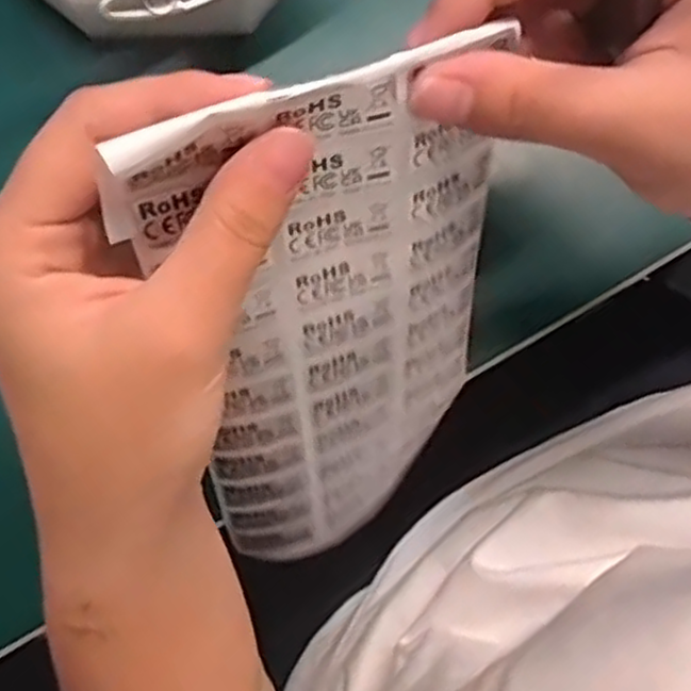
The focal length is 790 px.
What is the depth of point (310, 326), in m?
0.24
